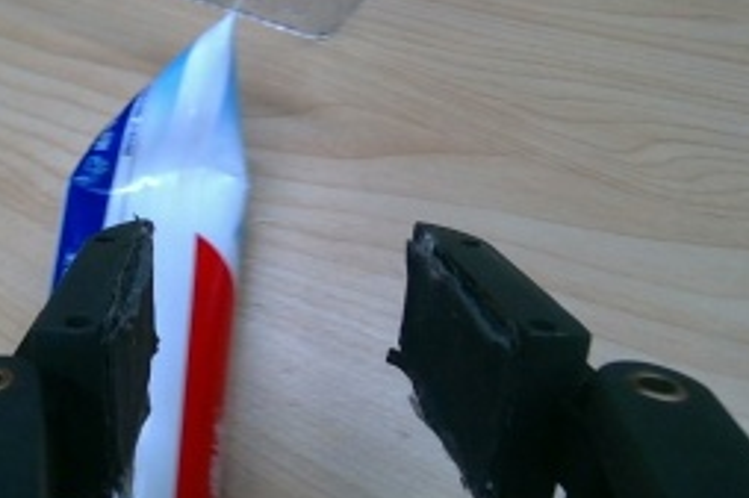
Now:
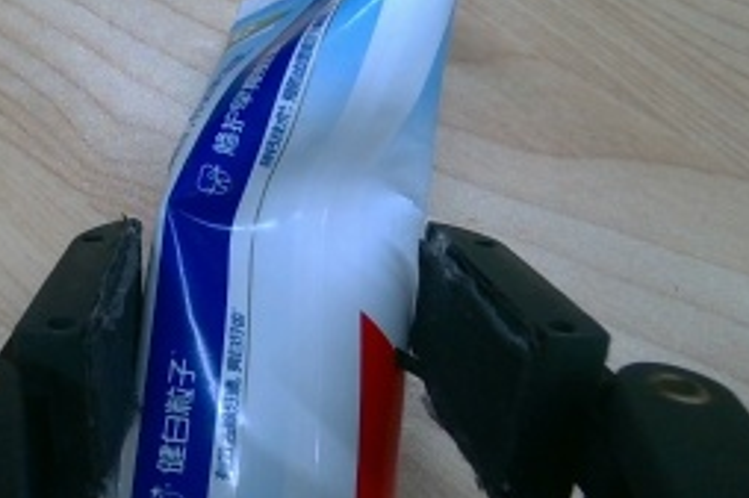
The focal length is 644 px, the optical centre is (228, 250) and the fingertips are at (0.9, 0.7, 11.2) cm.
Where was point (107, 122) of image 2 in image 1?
[55, 179]
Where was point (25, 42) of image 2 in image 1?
[3, 143]
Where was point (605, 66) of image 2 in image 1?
[389, 103]
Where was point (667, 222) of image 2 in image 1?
[441, 186]
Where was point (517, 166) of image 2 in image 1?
[331, 168]
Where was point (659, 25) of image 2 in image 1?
[424, 75]
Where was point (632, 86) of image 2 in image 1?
[409, 112]
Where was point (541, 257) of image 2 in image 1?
[349, 217]
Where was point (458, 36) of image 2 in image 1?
[285, 100]
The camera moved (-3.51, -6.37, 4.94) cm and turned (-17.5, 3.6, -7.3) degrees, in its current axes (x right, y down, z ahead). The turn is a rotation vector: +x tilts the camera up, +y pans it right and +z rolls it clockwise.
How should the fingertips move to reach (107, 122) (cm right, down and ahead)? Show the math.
Same point in image 1: (55, 179)
Lens distortion: small
With the camera's turn undone = (55, 179) rotated by (17.5, -3.6, 7.3) degrees = (17, -65)
Disparity in y = -65 − 122 = -187 px
Pixels from centre = -65 − 250 = -315 px
Depth = (focal length × move down − pixels from centre × move ahead) / disparity = (644 × (-6.37) − (-315) × 4.94) / (-187) = (-4102.28 − (-1556.1)) / (-187) = -2546.18 / (-187) = 13.6 cm
Right of the camera = (x − centre x) × depth / focal length = (107 − 228) × 13.6 / 644 = -2.6 cm
Down from the camera = (y − centre y) × depth / focal length = (122 − 250) × 13.6 / 644 = -2.7 cm
Offset = (right, down, depth) − fingertips = (-2.6, -2.7, 13.6) − (0.9, 0.7, 11.2) = (-3.5, -3.4, 2.4) cm
Would the fingertips close on that exact spot? no
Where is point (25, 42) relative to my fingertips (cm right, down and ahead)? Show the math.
Same point in image 1: (3, 143)
Lens distortion: small
With the camera's turn undone = (3, 143) rotated by (17.5, -3.6, 7.3) degrees = (-41, -119)
Disparity in y = -119 − 42 = -161 px
Pixels from centre = -119 − 250 = -369 px
Depth = (focal length × move down − pixels from centre × move ahead) / disparity = (644 × (-6.37) − (-369) × 4.94) / (-161) = (-4102.28 − (-1822.86)) / (-161) = -2279.42 / (-161) = 14.2 cm
Right of the camera = (x − centre x) × depth / focal length = (25 − 228) × 14.2 / 644 = -4.5 cm
Down from the camera = (y − centre y) × depth / focal length = (42 − 250) × 14.2 / 644 = -4.6 cm
Offset = (right, down, depth) − fingertips = (-4.5, -4.6, 14.2) − (0.9, 0.7, 11.2) = (-5.4, -5.3, 3.0) cm
Would the fingertips close on that exact spot? no
